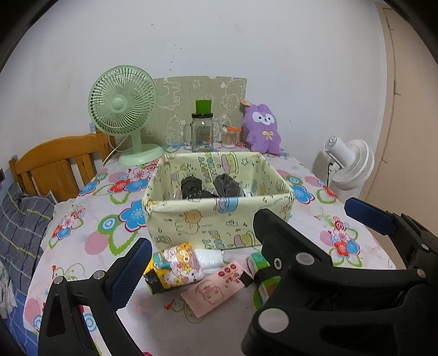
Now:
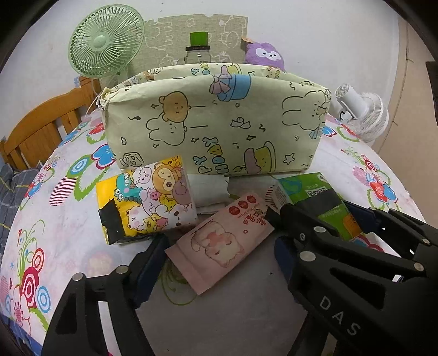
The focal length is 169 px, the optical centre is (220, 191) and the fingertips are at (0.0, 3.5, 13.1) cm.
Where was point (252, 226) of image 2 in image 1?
[231, 283]
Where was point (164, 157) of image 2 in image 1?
[182, 242]
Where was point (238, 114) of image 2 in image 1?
[230, 218]
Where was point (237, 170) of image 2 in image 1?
[229, 246]
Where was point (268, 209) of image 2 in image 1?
[243, 272]
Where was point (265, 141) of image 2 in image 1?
[247, 231]
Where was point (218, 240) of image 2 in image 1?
[210, 290]
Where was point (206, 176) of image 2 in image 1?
[210, 251]
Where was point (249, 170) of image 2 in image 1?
[237, 245]
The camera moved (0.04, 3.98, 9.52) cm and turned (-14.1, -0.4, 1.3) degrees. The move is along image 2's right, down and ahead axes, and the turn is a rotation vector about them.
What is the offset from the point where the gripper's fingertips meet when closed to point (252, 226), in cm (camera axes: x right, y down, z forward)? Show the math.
Same point in image 1: (231, 283)
Lens distortion: too large to triangulate
Depth by eye ≈ 12.1 cm
Right of the camera = (x - centre x) × depth / focal length = (252 - 220) × 12.1 / 169 = 2.3 cm
Down from the camera = (y - centre y) × depth / focal length = (226 - 191) × 12.1 / 169 = 2.5 cm
From the fingertips = (right, down, depth) - fingertips = (2.3, 2.5, 12.1) - (0.0, 3.5, 13.1) = (2.3, -1.0, -1.0) cm
Is that point where the fingertips would close? maybe
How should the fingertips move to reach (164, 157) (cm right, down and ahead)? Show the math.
Same point in image 1: (182, 242)
Lens distortion: too large to triangulate
Depth by eye ≈ 13.3 cm
Right of the camera ≈ -4.7 cm
Down from the camera ≈ -2.8 cm
From the fingertips = (right, down, depth) - fingertips = (-4.7, -2.8, 13.3) - (0.0, 3.5, 13.1) = (-4.7, -6.3, 0.2) cm
Is that point where the fingertips would close? no
